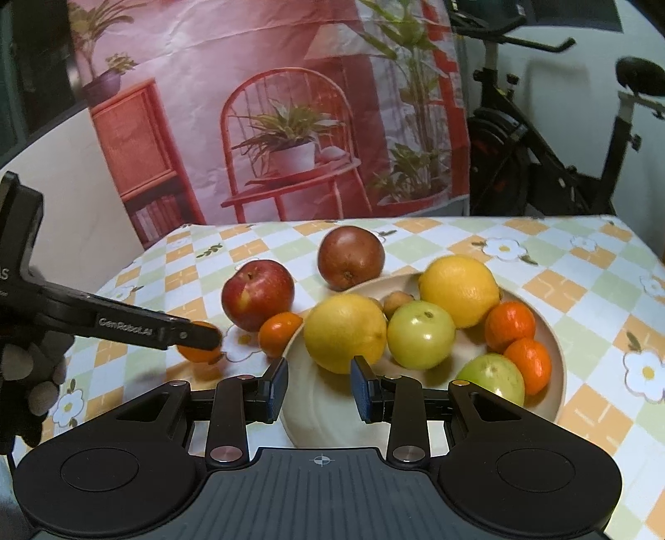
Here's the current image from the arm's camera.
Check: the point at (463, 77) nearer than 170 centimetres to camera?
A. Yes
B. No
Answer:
A
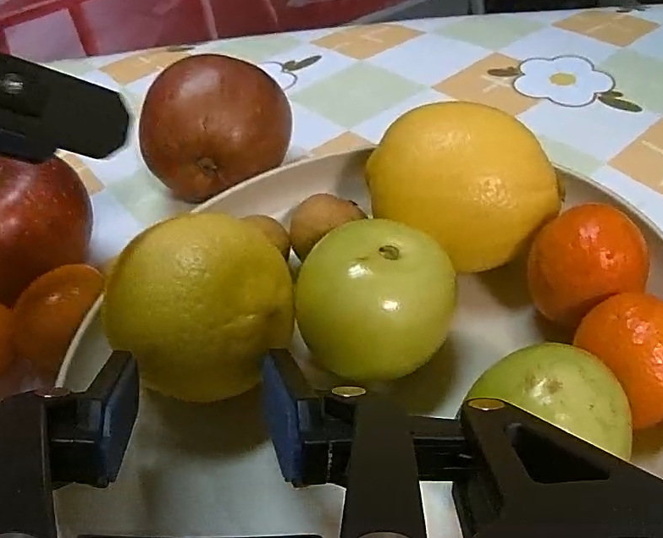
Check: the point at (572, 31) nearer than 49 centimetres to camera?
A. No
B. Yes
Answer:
B
